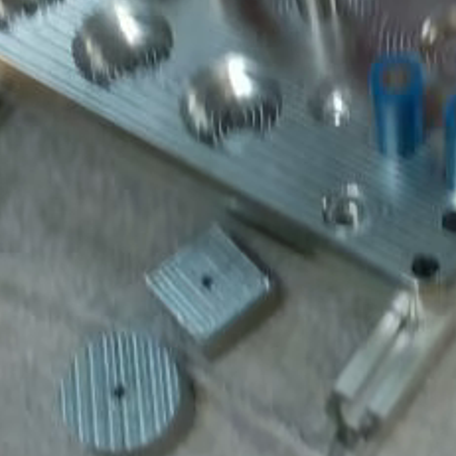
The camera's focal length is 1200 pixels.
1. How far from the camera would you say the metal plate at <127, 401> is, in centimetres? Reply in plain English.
The metal plate at <127, 401> lies at roughly 47.2 centimetres from the camera.
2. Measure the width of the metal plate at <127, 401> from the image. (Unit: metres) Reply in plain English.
For the metal plate at <127, 401>, the width is 0.048 metres.
